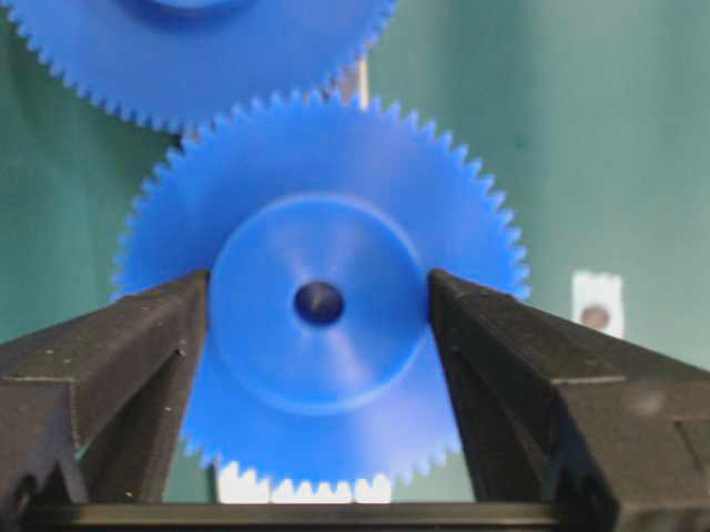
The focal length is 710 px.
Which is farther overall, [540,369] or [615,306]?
[615,306]

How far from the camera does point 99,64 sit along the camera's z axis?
196mm

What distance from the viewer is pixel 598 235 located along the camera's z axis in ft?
0.784

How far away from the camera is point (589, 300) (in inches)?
9.46

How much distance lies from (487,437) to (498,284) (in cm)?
4.3

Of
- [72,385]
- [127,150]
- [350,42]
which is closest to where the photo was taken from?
[72,385]

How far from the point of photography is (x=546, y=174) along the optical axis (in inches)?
9.44

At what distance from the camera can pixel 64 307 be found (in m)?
0.257

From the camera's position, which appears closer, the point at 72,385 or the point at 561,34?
the point at 72,385

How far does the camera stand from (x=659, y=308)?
23.8 cm

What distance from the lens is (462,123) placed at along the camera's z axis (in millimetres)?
240

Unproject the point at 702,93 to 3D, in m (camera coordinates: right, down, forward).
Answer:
(0.119, -0.056, 0.232)

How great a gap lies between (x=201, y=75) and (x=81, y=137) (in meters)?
0.084

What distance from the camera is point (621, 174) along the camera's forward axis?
23.7 cm

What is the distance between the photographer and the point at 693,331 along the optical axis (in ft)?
0.782

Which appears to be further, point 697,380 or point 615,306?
point 615,306

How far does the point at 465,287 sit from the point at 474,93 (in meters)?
0.113

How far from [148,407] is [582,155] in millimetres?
169

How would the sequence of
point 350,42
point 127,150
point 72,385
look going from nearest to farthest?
1. point 72,385
2. point 350,42
3. point 127,150

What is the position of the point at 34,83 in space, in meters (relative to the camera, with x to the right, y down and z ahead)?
(-0.112, -0.065, 0.255)

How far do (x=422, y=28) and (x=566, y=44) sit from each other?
48mm

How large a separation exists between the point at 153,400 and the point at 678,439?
0.305 ft

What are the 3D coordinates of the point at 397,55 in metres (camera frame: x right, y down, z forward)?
(0.019, -0.070, 0.241)
